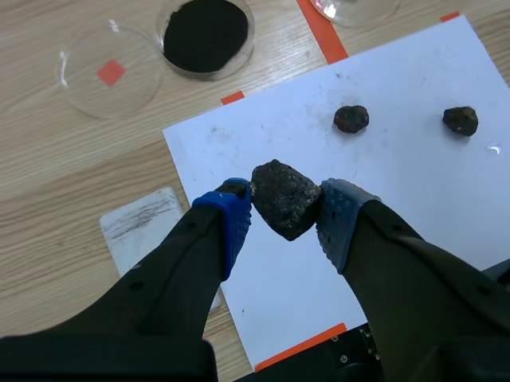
The real width of the empty petri dish is roughly 4 inches.
The mineral and the white sheet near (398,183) differ in depth, and the closer of them is the mineral.
The range from the camera to the empty petri dish is 11 inches.
